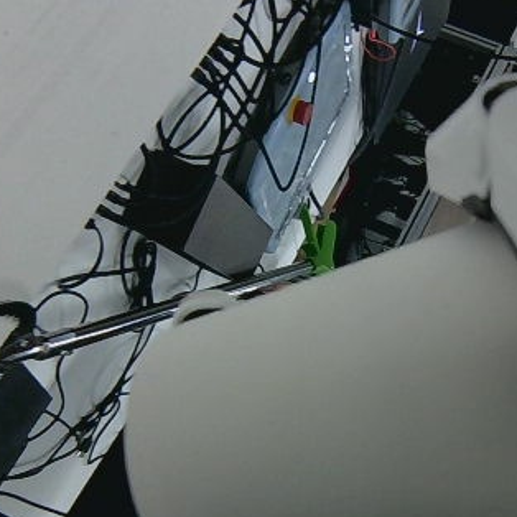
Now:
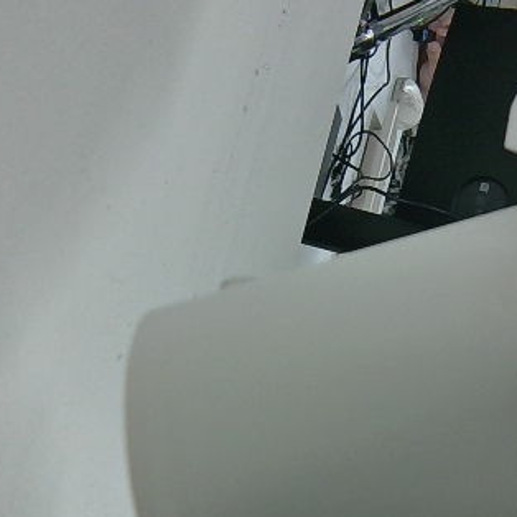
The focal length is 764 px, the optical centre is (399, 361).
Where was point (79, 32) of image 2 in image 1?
out of view
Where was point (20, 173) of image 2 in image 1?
out of view
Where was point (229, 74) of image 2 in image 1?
out of view
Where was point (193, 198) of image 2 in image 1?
out of view
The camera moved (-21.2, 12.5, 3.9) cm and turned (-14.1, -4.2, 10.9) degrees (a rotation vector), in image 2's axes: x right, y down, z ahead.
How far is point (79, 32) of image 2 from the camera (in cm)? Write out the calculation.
Same point in image 1: out of view, so can't triangulate
Estimated depth ≈ 20.6 cm
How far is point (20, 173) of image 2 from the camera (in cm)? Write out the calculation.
Same point in image 1: out of view, so can't triangulate
Estimated depth ≈ 19.6 cm
